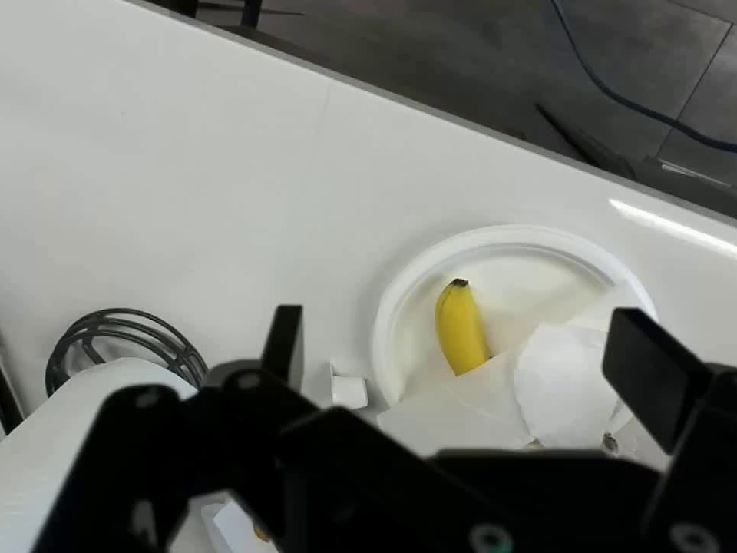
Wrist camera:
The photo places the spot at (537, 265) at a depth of 17.5 inches.
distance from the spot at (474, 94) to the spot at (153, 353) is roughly 36.5 inches
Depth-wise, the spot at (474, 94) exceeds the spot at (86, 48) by 30.7 inches.
